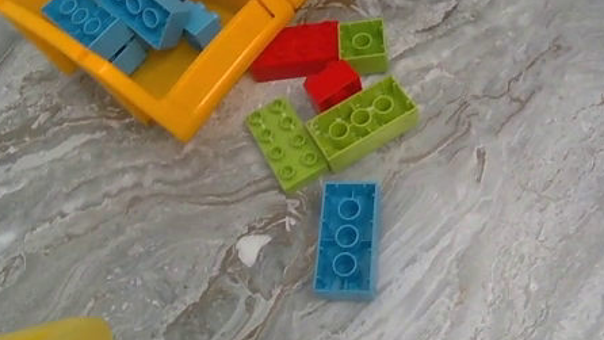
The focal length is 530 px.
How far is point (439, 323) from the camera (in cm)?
28.7
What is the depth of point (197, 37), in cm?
36.7
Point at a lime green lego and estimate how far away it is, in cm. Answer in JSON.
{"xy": [381, 113], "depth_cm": 33.1}
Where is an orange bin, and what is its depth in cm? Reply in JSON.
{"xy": [179, 86], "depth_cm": 33.0}
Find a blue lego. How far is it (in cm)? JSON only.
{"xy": [344, 275], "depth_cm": 28.4}
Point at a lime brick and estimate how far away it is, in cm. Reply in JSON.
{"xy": [363, 38], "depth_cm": 36.2}
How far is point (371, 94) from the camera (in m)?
0.343
